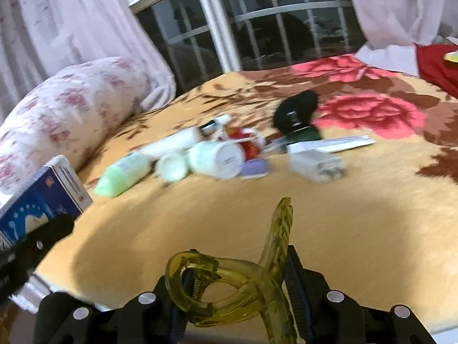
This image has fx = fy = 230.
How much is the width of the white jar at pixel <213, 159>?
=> 4.4 centimetres, roughly.
